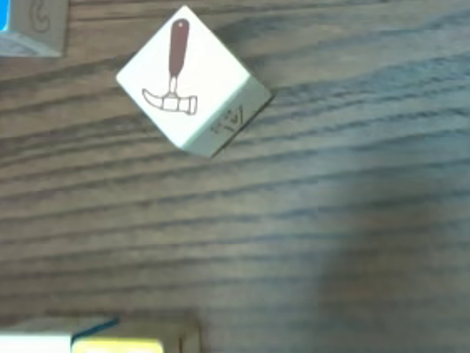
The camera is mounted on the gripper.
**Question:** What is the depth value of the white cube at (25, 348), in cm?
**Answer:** 16.6 cm

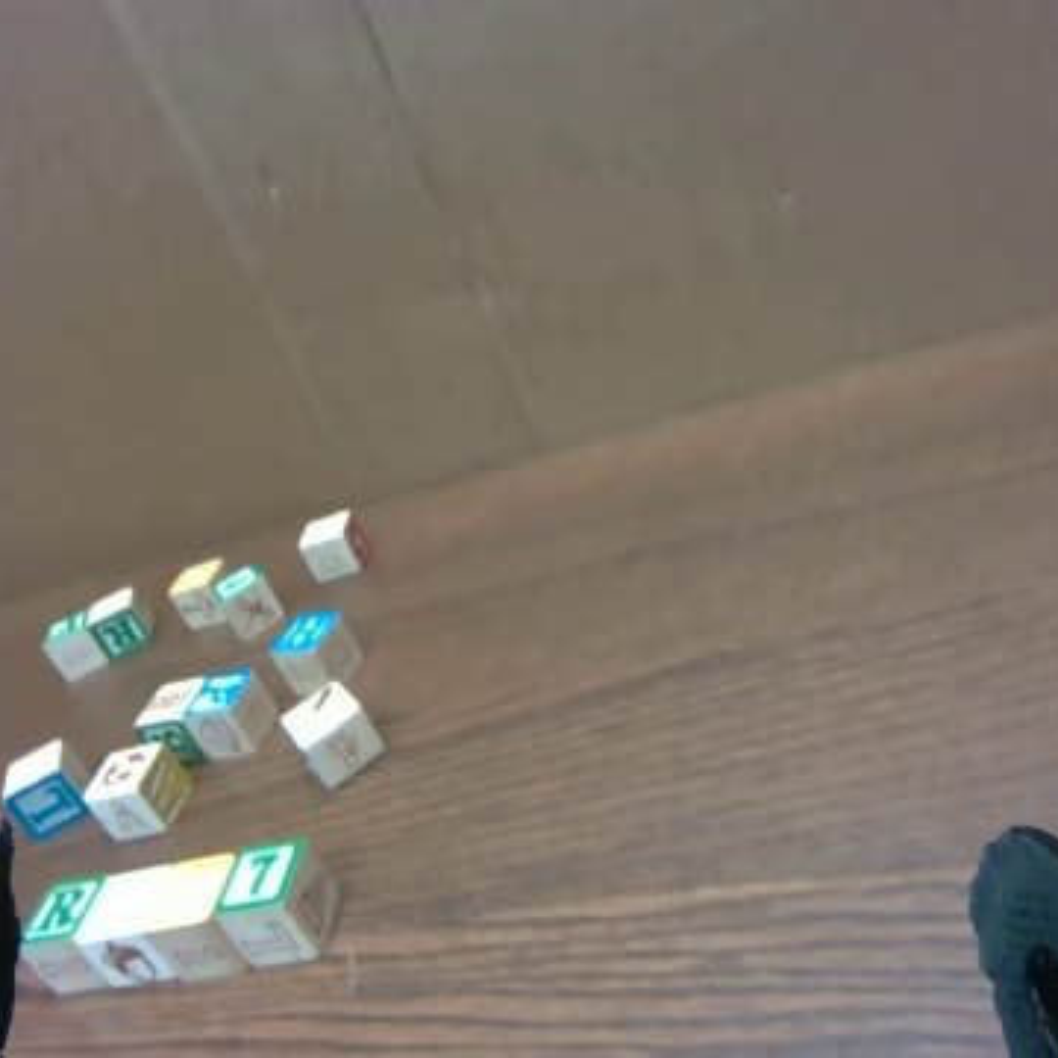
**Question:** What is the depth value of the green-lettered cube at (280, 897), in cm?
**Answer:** 32.7 cm

